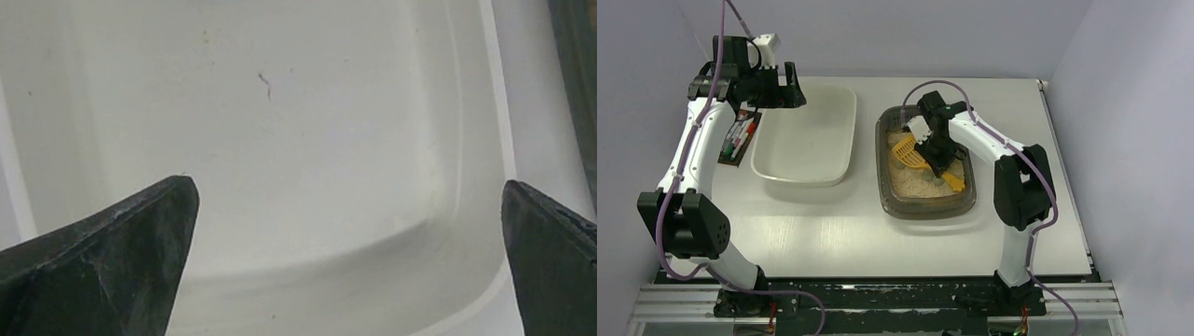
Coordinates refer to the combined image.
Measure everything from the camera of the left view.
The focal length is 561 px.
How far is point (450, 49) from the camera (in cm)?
39.8
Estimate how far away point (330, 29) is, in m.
0.40
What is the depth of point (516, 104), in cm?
43.5
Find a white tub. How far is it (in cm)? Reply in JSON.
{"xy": [241, 63], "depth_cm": 38.1}
